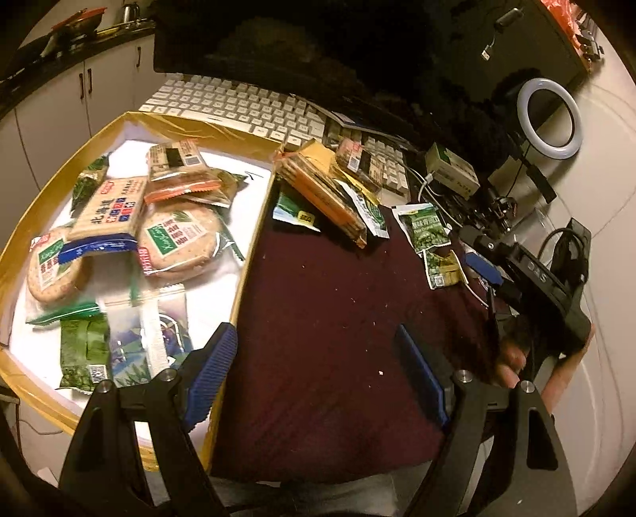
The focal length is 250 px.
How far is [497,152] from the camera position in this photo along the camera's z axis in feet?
1.072

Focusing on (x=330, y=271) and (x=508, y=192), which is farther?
(x=508, y=192)

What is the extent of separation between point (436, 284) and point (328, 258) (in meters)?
0.145

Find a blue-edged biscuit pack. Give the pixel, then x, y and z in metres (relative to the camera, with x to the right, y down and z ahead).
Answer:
(109, 215), at (-0.158, -0.037, 0.136)

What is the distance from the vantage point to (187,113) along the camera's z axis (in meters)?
0.249

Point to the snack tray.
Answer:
(254, 223)

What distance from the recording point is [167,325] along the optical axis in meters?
0.138

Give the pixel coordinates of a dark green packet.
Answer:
(83, 350)

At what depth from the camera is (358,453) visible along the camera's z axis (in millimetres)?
149

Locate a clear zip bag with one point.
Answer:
(159, 322)

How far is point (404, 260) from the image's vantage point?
0.281 meters

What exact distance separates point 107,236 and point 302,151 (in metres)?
0.233

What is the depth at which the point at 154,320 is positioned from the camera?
136 millimetres

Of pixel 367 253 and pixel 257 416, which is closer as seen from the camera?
pixel 257 416

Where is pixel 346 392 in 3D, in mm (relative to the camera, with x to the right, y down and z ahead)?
(26, 104, 176)

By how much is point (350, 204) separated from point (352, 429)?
21.5 cm

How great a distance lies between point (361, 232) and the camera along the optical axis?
239 millimetres

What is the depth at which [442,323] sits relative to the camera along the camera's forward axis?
25.3 centimetres

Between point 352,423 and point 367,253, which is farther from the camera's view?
point 367,253

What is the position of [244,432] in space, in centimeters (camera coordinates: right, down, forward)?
(-4.8, 11.6, 13.2)

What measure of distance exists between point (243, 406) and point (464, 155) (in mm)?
513
